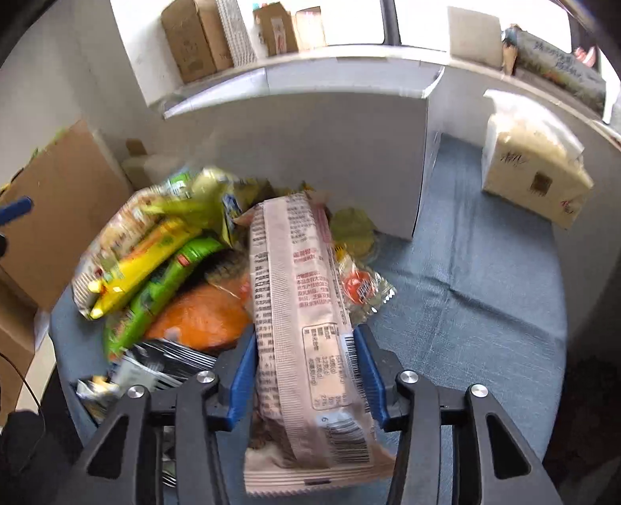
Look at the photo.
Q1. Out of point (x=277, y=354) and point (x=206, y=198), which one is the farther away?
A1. point (x=206, y=198)

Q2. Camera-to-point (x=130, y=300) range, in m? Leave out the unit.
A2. 0.155

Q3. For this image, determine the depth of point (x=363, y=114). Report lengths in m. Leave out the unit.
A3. 0.135

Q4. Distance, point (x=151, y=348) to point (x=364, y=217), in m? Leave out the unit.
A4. 0.171

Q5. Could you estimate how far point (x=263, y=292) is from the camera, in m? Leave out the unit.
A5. 0.116

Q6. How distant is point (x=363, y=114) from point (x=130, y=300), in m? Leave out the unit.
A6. 0.218

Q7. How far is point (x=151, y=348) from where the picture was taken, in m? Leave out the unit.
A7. 0.114

